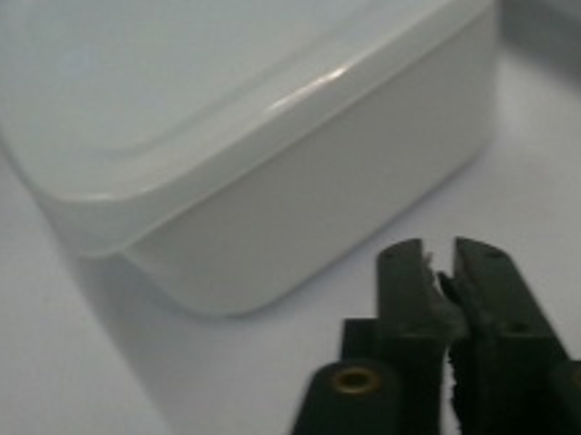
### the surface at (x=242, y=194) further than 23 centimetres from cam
no

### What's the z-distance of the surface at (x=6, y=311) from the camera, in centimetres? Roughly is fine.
Close to 20 centimetres.

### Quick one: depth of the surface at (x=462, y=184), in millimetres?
I'd estimate 168 millimetres.

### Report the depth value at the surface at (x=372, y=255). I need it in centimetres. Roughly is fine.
Depth: 16 centimetres.

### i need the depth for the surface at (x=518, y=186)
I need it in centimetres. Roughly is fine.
About 16 centimetres from the camera.

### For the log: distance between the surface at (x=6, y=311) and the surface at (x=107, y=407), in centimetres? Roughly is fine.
I get 5 centimetres.

